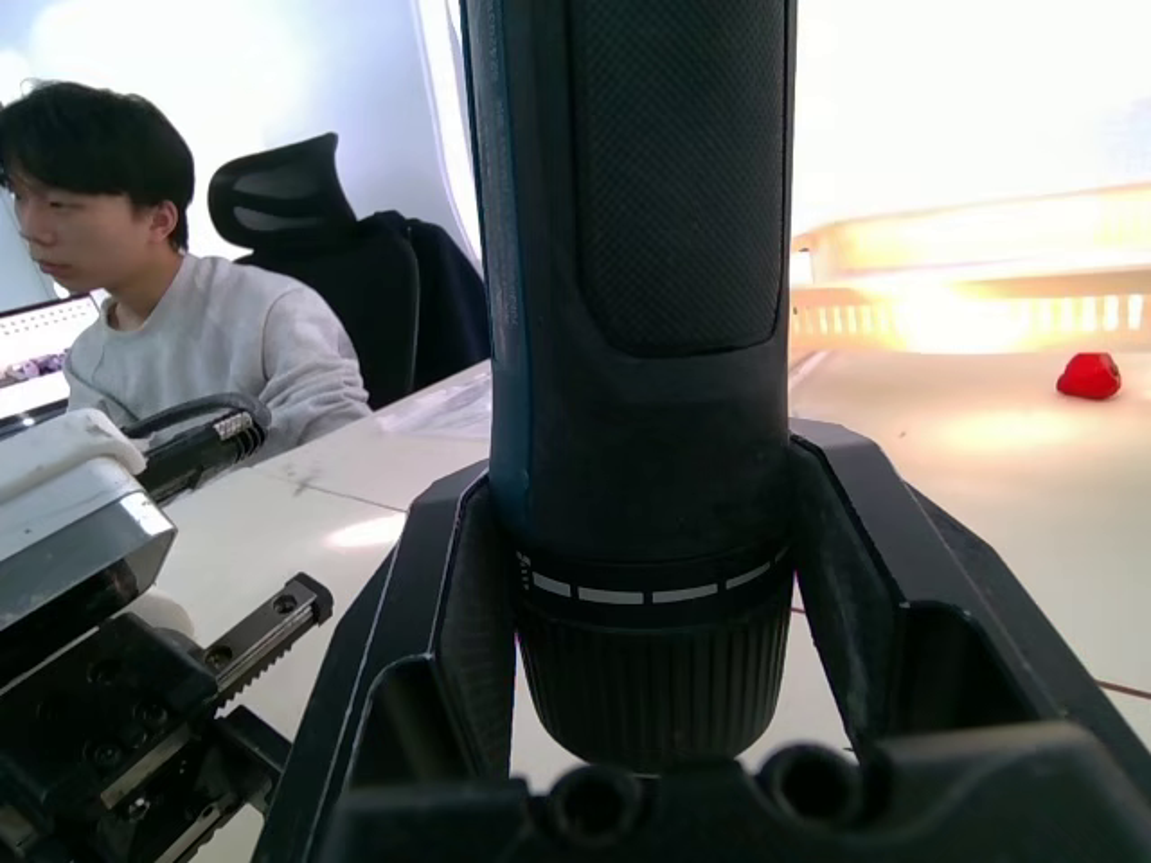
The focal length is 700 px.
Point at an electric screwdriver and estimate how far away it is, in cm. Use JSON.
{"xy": [633, 117], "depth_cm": 6.5}
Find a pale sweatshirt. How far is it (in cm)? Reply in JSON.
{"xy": [234, 328], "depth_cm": 90.3}
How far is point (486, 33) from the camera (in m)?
0.067
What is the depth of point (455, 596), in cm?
6.9
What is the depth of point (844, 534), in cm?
7.0
